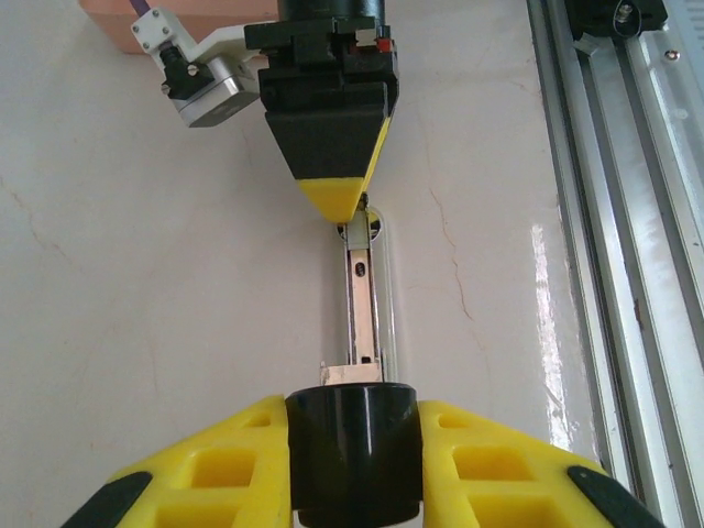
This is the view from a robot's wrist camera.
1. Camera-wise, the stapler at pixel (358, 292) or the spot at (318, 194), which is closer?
The nearer to the camera, of the stapler at pixel (358, 292) and the spot at (318, 194), is the spot at (318, 194).
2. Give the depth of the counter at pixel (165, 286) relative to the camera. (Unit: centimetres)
The distance from the camera to the counter at pixel (165, 286) is 28.3cm.
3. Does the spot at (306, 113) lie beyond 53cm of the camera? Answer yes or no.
No
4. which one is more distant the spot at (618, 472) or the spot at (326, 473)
Between the spot at (618, 472) and the spot at (326, 473), the more distant from the lens is the spot at (618, 472).
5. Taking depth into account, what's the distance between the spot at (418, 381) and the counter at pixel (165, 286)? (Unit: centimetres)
Measured point to point, the spot at (418, 381) and the counter at pixel (165, 286) are 17.3cm apart.
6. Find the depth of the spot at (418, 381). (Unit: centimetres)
From the lens, the spot at (418, 381) is about 24.7cm away.
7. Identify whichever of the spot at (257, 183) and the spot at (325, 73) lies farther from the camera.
Measured from the camera, the farther of the spot at (257, 183) and the spot at (325, 73) is the spot at (257, 183).
